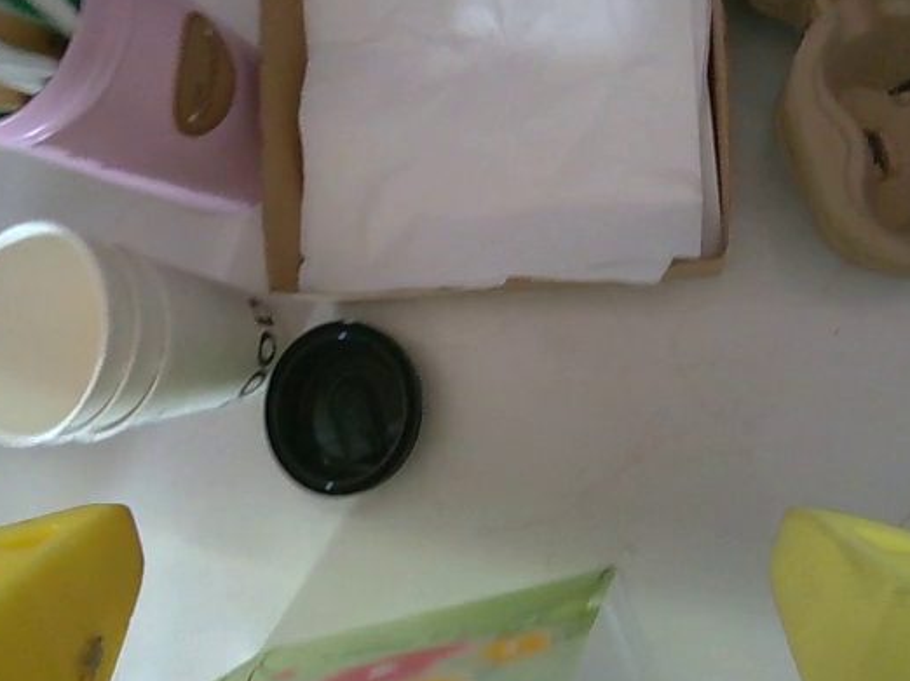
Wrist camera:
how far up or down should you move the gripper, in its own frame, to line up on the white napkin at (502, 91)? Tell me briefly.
Around 1.2 centimetres up, I think.
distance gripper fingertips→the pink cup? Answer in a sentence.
That's about 27.4 centimetres.
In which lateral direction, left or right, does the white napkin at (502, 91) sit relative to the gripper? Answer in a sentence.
For the white napkin at (502, 91), it's right.
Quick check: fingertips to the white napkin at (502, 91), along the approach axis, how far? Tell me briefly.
27.3 centimetres or so.
